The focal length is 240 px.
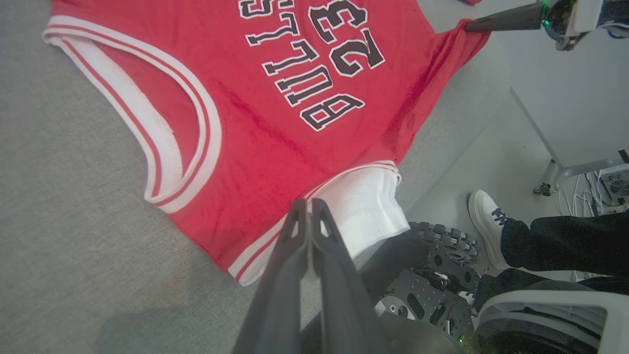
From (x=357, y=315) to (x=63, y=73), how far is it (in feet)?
0.797

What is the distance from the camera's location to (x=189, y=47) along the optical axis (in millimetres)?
185

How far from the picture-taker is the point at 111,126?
167 millimetres

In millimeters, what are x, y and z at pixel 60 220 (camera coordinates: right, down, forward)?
(-159, 20, 145)

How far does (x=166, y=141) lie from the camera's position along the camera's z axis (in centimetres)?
17.1

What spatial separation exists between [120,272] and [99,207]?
45 millimetres

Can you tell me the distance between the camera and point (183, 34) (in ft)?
0.602

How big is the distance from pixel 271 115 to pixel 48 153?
15.2 cm

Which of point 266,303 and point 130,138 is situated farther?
point 130,138

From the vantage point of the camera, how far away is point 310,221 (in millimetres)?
92

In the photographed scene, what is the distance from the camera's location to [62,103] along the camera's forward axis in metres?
0.157

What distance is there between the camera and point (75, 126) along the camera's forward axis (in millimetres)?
158

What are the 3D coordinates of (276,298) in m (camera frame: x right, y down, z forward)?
(-0.010, 0.029, 0.063)

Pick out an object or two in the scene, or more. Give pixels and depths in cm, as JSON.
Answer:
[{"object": "garment", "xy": [255, 128], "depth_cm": 19.8}]

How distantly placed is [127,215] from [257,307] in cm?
15.2

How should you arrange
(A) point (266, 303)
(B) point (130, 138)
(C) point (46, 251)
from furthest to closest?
(B) point (130, 138) → (C) point (46, 251) → (A) point (266, 303)

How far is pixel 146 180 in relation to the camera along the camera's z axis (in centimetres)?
17.0

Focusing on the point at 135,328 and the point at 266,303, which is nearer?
the point at 266,303
